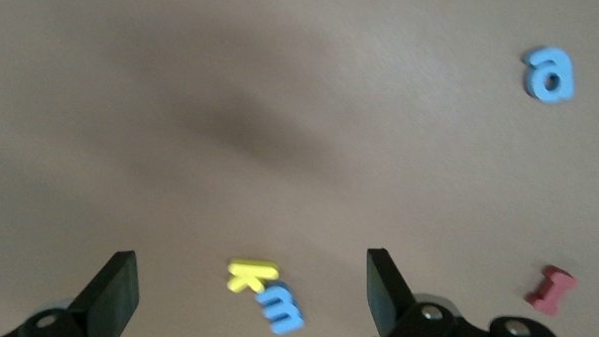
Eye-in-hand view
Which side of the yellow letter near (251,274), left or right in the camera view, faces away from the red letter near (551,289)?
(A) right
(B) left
(B)
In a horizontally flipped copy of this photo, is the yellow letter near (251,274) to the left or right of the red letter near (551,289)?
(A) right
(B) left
(A)
